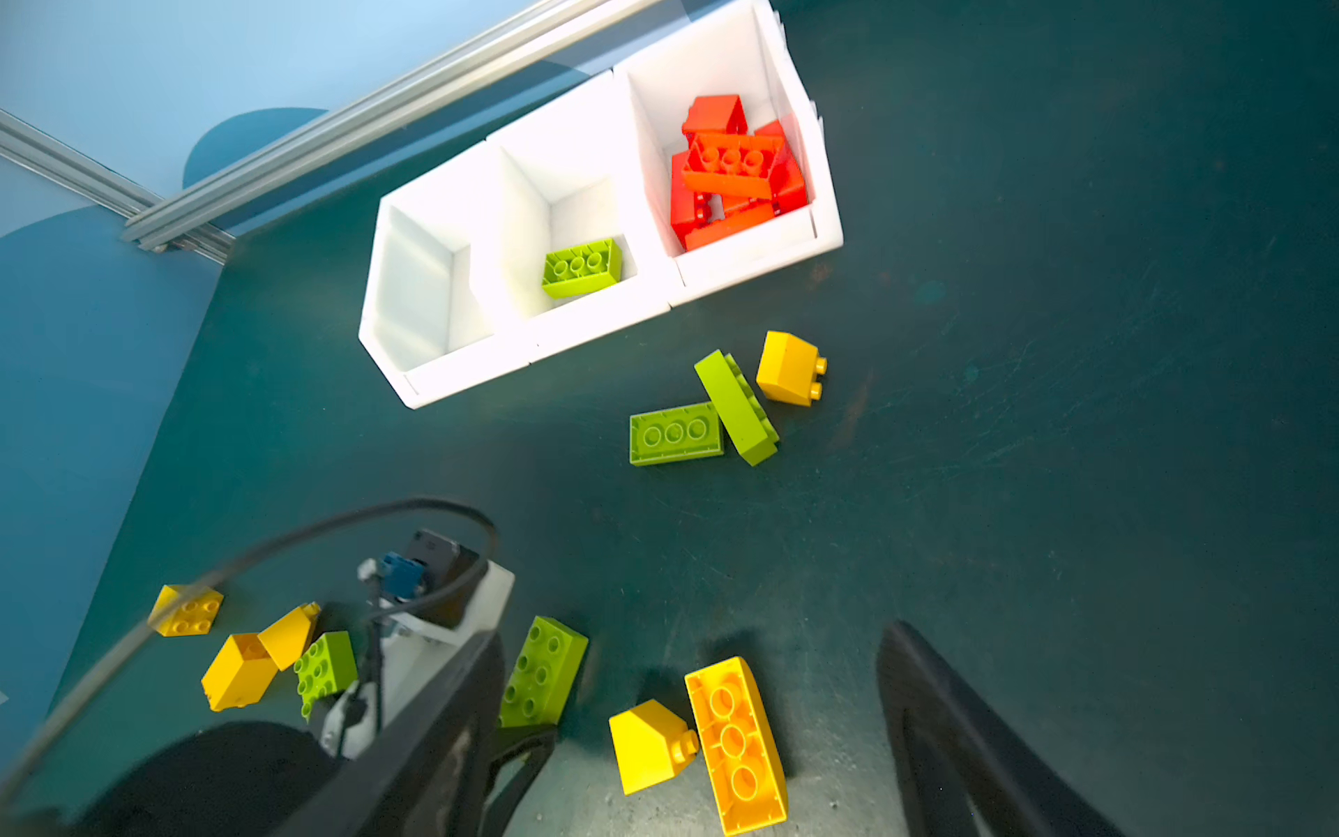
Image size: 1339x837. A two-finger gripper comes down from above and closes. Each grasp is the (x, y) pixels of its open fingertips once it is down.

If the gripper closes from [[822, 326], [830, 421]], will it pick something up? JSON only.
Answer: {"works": false, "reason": "slips"}

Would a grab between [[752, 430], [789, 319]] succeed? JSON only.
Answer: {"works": false, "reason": "blocked"}

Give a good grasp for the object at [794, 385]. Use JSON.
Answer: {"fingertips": [[751, 357], [827, 410]]}

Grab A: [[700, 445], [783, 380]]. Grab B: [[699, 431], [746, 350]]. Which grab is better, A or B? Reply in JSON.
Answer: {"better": "B", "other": "blocked"}

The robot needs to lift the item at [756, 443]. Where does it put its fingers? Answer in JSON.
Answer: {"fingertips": [[725, 354], [772, 474]]}

